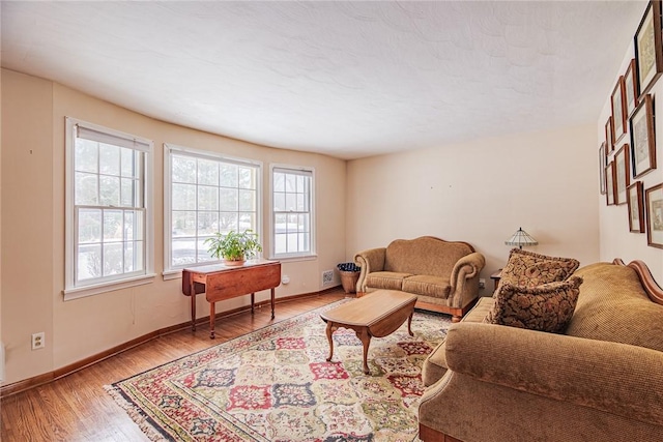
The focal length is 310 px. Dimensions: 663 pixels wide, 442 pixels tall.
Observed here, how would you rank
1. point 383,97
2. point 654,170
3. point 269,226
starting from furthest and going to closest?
point 269,226
point 383,97
point 654,170

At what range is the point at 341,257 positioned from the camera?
555 cm

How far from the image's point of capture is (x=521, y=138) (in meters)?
4.01

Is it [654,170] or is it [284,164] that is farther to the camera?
[284,164]

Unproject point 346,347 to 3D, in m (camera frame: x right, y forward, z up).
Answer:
(0.14, 2.88, -1.16)

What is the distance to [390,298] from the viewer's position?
10.1ft

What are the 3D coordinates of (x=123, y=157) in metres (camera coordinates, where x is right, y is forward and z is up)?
(-2.01, 3.03, 0.61)

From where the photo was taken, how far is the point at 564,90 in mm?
2672

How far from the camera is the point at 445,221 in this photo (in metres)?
4.59

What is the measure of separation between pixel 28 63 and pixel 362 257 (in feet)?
12.5

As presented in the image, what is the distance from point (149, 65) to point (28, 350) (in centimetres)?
222

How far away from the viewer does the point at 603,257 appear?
332cm

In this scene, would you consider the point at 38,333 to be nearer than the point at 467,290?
Yes

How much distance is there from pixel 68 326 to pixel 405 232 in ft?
13.6

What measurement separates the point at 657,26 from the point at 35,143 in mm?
3777

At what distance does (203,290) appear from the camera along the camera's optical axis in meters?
3.45

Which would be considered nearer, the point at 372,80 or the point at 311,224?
the point at 372,80

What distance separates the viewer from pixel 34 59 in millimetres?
2068

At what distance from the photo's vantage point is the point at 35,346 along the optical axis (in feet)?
7.54

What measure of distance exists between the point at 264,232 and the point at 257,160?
3.29 ft

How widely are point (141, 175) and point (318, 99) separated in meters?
1.95

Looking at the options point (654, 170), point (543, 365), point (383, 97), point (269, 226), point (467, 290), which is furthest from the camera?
point (269, 226)

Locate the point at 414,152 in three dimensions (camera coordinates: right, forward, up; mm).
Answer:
(1300, 4875, 1066)
